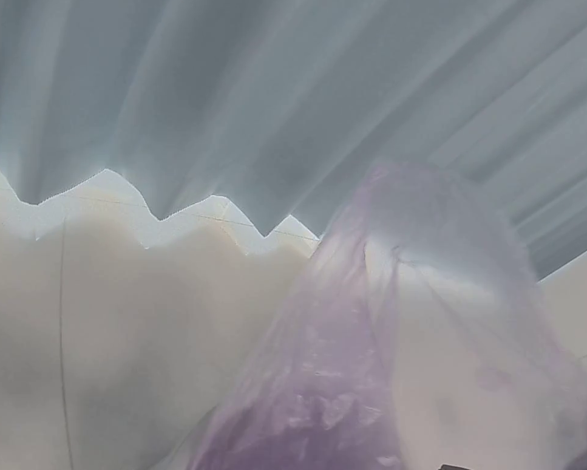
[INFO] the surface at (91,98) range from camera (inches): 13.4
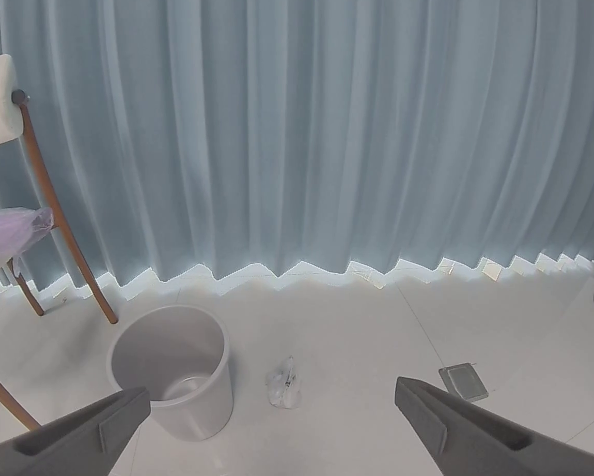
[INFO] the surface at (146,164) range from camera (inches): 26.6
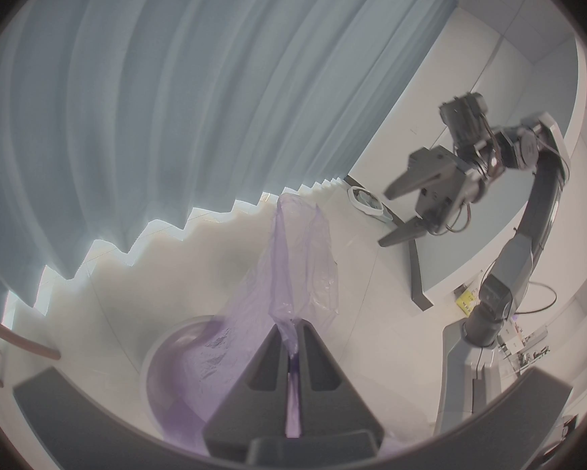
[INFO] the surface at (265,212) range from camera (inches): 35.9
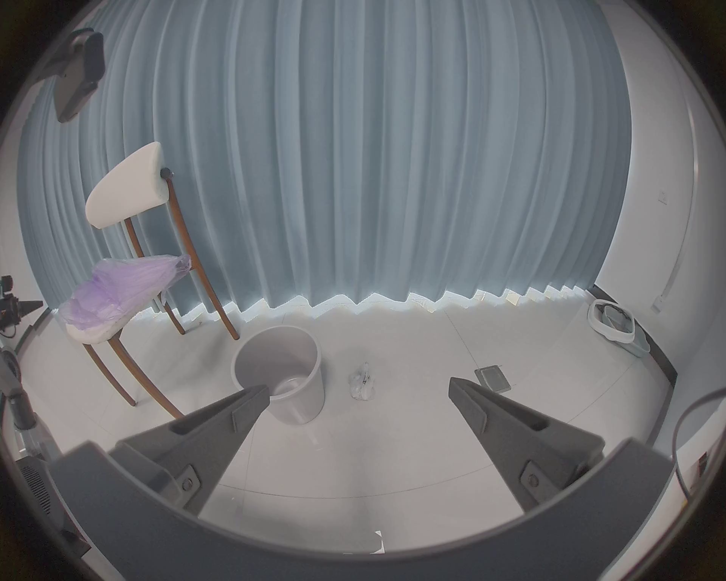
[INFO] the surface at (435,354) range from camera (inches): 27.8
